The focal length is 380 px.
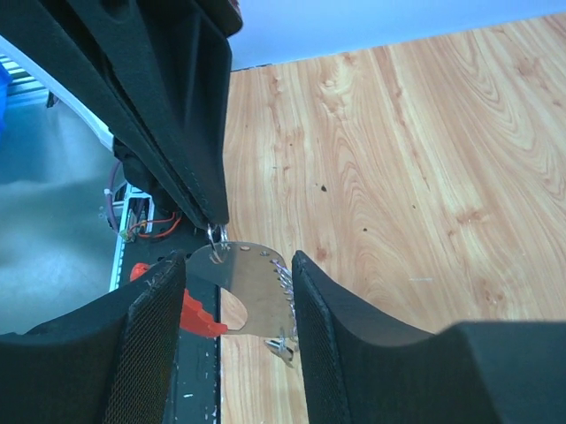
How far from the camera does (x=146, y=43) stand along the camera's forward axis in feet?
0.359

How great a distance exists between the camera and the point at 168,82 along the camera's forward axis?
0.129 meters

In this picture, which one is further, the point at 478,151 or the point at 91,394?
the point at 478,151

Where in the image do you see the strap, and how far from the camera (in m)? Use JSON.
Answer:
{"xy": [253, 283], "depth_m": 0.168}

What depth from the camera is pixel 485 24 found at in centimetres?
64.1

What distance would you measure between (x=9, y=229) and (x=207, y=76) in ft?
1.617

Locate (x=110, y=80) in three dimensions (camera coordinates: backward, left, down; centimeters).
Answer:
(-11.6, 5.5, -4.2)

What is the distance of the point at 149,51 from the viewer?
0.364ft

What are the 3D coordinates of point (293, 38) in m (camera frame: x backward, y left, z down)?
(-0.642, -0.016, -0.293)

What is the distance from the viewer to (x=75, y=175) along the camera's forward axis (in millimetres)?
535

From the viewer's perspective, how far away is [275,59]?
0.667 meters

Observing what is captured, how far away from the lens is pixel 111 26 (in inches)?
4.14

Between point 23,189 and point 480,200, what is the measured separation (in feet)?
2.013

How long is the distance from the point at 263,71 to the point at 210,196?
0.519 m

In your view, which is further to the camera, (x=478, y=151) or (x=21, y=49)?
(x=478, y=151)

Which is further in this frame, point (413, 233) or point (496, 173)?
point (496, 173)

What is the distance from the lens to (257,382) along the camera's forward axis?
0.364 m

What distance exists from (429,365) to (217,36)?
0.154 meters
